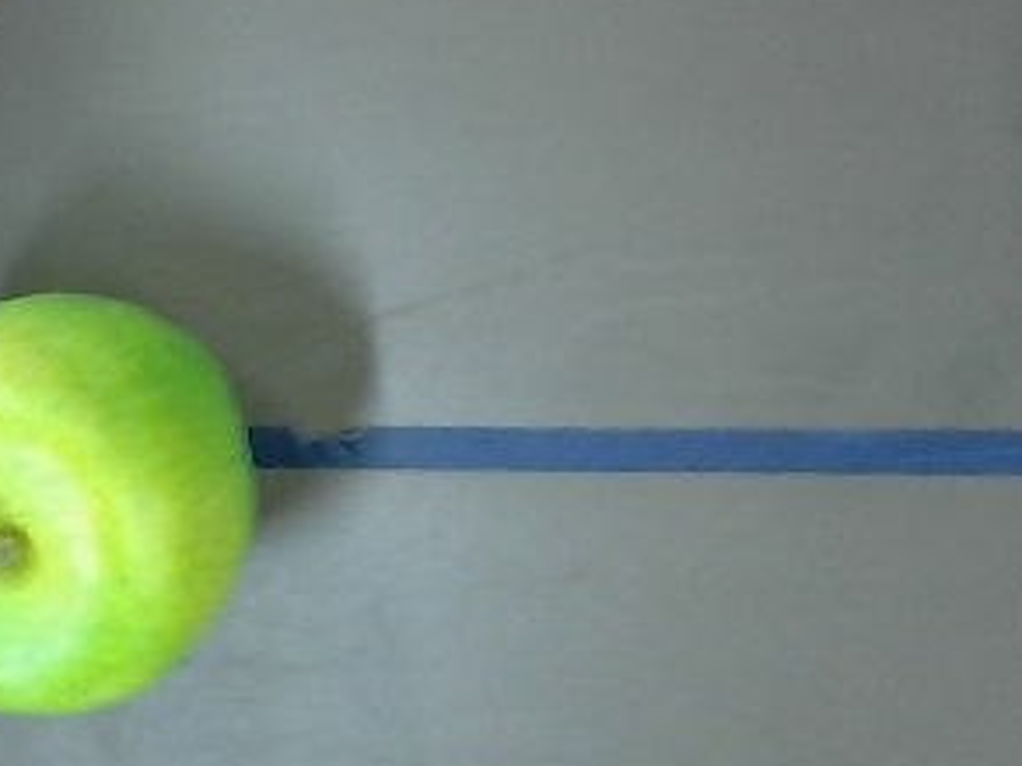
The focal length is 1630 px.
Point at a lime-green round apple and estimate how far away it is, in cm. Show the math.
Position in the image: (36, 480)
Opposite edges: (40, 295), (40, 711)
Size in the image = 711 - 295 = 416 px
Real size ≈ 8.0 cm
Depth = focal length · real size / size in the image = 1630 · 8.0 / 416 = 31.3 cm
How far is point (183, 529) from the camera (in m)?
0.31
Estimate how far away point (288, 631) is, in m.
0.37
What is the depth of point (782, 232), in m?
0.33
